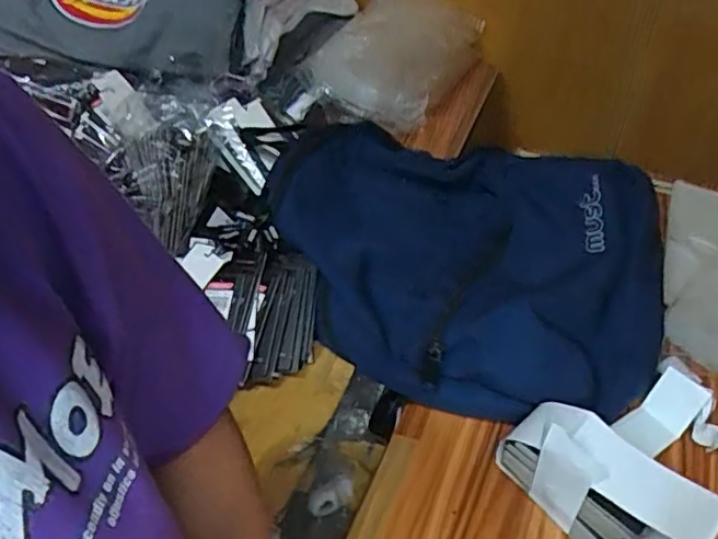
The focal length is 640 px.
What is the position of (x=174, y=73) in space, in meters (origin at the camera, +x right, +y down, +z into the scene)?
(-0.245, -0.259, 0.848)

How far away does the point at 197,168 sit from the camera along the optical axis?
0.756 m

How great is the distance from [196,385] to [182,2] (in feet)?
2.189

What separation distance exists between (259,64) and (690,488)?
702 millimetres

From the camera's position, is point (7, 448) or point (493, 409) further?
point (493, 409)

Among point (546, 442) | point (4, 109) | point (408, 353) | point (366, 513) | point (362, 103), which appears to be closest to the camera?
point (4, 109)

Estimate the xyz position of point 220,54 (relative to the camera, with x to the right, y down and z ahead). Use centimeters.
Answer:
(-17.7, -27.5, 81.8)

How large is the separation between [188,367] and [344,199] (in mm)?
381

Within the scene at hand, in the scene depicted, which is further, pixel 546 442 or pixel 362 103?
pixel 362 103

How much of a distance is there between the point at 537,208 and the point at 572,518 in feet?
1.096

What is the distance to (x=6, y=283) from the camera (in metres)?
0.201

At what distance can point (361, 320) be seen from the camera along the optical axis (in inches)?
24.59

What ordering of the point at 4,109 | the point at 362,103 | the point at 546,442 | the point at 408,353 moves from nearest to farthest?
the point at 4,109 < the point at 546,442 < the point at 408,353 < the point at 362,103

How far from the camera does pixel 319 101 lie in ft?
3.105

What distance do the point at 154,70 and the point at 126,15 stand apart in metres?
0.124

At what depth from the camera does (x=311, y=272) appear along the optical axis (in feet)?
2.142

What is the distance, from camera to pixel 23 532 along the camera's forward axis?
0.190 metres

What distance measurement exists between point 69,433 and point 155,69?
2.457 ft

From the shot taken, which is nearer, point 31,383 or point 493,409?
point 31,383

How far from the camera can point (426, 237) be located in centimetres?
70.9

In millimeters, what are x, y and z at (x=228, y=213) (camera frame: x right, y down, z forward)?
(-156, -67, 760)

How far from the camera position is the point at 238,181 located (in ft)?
2.651

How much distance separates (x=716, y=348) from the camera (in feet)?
2.091
